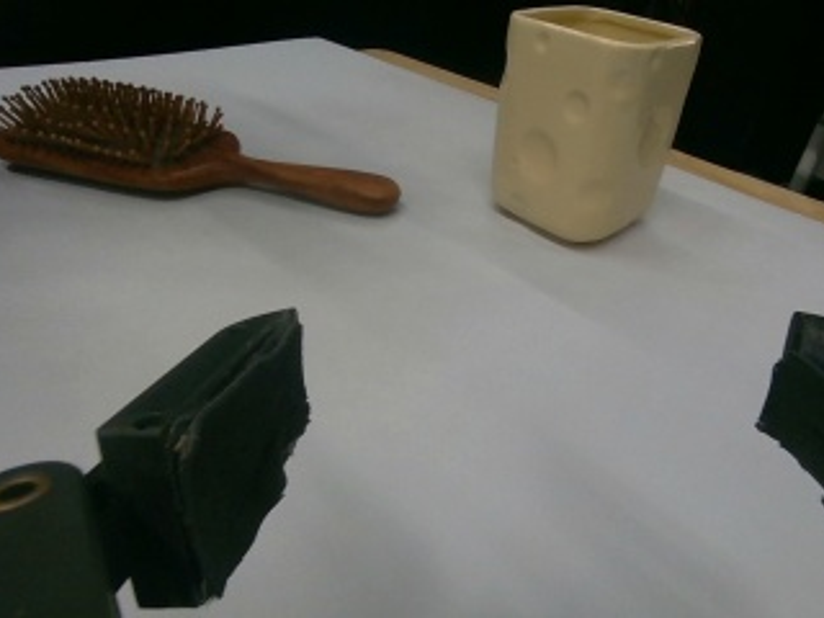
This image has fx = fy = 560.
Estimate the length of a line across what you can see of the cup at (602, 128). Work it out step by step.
Actual span ≈ 9.8 cm
Edges: (501, 105), (671, 145)
Span in the image = √((671 - 501)² + (145 - 105)²) = 175 px
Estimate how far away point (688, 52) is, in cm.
28.1
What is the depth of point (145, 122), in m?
0.33
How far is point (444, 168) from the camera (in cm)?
39.5
